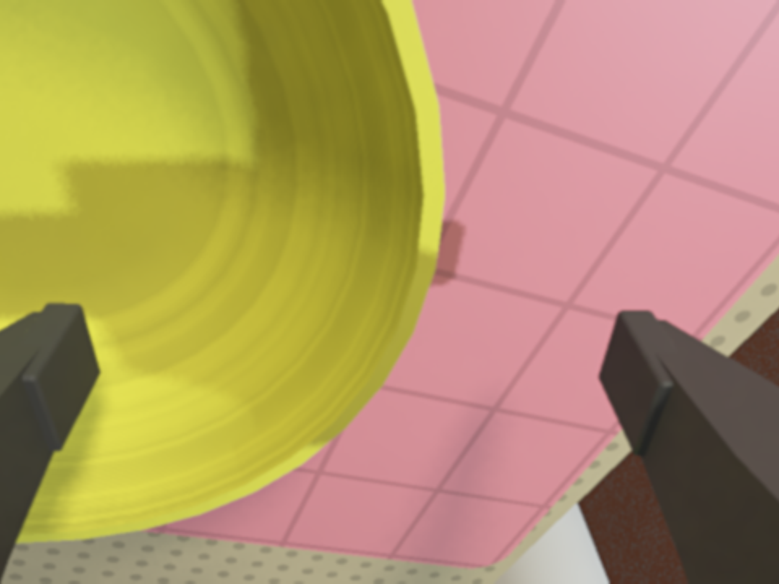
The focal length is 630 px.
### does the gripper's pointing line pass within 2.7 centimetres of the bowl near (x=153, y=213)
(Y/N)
N

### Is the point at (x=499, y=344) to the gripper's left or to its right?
The answer is right.

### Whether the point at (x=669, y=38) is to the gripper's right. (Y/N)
Y

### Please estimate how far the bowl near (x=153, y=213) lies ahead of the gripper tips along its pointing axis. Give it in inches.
0.8 inches more.

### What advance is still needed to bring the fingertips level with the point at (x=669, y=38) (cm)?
Roughly 3.1 centimetres ahead of the tips.

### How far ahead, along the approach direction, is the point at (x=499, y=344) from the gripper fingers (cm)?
About 3.4 centimetres.

